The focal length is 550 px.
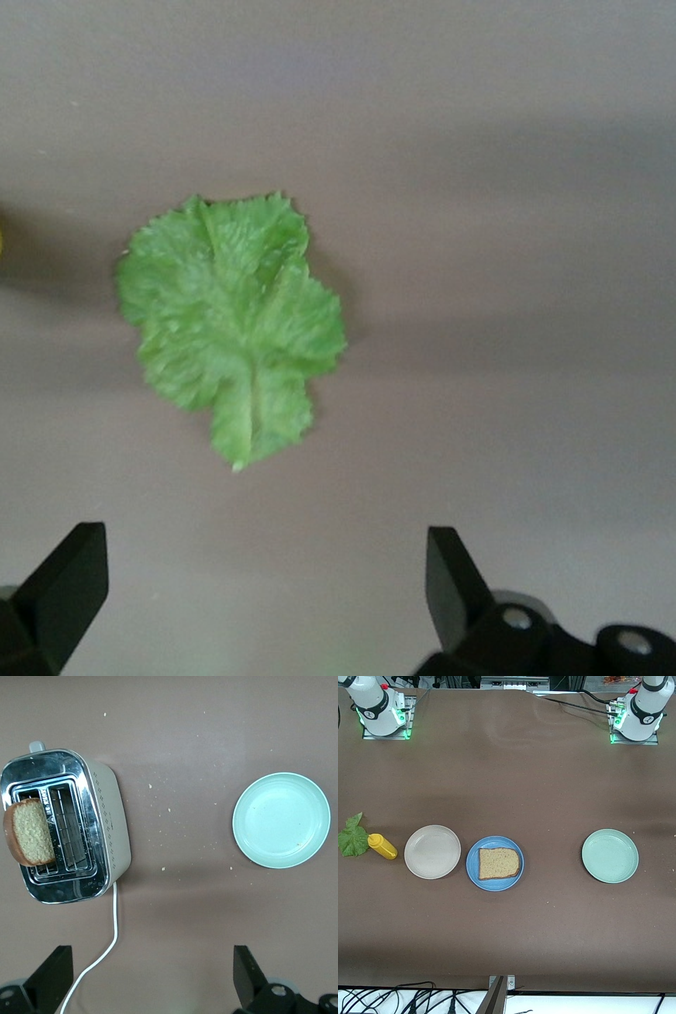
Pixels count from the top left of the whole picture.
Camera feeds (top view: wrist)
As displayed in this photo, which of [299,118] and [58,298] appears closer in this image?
[299,118]

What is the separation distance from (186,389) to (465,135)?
0.190m

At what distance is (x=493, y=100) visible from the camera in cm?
25.3

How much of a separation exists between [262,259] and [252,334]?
1.61 inches

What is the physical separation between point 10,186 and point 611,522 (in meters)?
0.422

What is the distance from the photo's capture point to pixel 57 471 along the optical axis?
13.73 inches

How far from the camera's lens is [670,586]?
0.411 meters

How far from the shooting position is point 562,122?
0.258 metres

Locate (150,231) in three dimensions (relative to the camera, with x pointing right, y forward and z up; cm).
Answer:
(-9.5, 27.1, 5.4)

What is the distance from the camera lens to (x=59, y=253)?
0.918ft

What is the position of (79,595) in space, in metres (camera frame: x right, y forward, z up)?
(-0.063, 0.129, -0.063)

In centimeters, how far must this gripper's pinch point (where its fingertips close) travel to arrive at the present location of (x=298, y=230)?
15.7

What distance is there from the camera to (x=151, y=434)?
33.6 cm

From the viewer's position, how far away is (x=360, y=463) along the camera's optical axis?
13.80 inches

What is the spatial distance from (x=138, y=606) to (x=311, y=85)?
1.285ft

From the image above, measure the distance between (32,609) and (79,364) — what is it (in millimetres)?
225

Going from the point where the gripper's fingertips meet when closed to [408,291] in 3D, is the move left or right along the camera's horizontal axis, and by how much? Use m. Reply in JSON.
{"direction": "right", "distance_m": 0.058}

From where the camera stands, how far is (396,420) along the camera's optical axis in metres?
0.335

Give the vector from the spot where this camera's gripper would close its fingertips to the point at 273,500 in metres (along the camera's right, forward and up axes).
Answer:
(-0.023, 0.201, -0.049)

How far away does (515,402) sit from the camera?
0.331 m

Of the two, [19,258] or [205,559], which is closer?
[19,258]

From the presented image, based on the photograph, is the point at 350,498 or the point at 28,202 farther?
the point at 350,498

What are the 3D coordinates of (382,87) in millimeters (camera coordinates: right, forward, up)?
(20, 248, 114)

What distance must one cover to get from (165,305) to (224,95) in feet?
0.353

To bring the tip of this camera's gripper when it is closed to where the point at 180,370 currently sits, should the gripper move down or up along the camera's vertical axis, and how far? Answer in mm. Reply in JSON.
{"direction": "up", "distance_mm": 43}

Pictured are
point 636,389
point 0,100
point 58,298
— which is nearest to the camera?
point 0,100

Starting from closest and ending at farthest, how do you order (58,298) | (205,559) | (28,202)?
(28,202), (58,298), (205,559)
